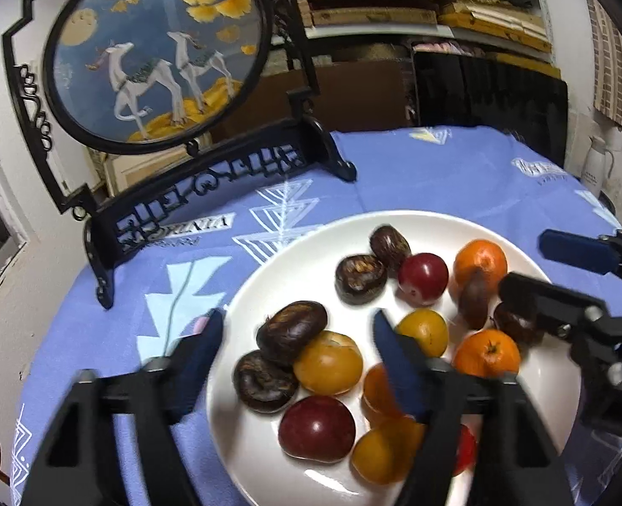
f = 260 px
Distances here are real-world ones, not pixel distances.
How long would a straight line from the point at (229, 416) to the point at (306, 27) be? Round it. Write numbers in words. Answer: One hundred thirteen centimetres.
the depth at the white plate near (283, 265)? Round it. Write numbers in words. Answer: Twenty centimetres.
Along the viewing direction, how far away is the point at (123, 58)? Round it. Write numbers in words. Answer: Seventeen centimetres.
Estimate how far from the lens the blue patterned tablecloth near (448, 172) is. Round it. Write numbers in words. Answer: Thirty-three centimetres.
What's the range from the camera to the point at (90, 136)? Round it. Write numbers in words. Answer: Twenty centimetres.
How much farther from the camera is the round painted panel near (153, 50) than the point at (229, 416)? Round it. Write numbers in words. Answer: Seven centimetres.
